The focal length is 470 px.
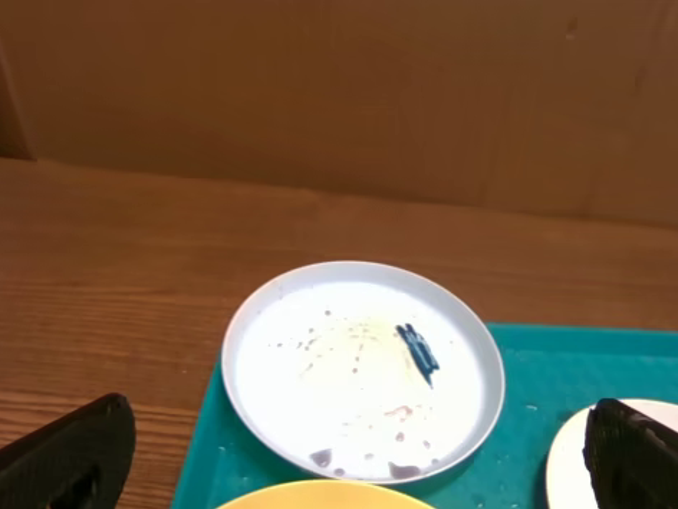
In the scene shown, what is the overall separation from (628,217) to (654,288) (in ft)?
0.579

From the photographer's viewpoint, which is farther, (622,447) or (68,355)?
(68,355)

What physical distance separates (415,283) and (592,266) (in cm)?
25.3

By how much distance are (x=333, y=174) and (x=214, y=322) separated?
0.982 ft

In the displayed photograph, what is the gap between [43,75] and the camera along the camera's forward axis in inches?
23.20

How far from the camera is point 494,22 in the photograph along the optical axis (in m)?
0.492

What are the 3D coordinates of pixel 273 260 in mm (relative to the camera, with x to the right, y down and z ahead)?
(-63, 6, 459)

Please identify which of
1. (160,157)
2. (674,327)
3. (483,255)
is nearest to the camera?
(674,327)

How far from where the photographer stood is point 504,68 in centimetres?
51.6

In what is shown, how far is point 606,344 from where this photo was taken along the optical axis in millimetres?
367

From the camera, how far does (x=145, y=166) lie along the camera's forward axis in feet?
2.090

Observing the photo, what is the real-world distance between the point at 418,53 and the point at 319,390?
1.284ft

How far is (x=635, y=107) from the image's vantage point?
1.736 ft

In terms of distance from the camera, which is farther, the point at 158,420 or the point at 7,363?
the point at 7,363

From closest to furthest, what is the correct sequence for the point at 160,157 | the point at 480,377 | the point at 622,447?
1. the point at 622,447
2. the point at 480,377
3. the point at 160,157

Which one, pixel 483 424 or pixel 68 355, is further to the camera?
pixel 68 355

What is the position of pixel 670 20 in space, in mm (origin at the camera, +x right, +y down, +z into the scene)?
(356, -251, 479)

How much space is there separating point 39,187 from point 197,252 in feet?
0.802

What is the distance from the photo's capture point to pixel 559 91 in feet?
1.724

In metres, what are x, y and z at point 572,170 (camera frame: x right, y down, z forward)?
(0.297, -0.107, 0.577)

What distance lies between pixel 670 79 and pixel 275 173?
0.484 m

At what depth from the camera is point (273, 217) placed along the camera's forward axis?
1.759ft

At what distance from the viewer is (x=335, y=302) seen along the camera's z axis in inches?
14.38
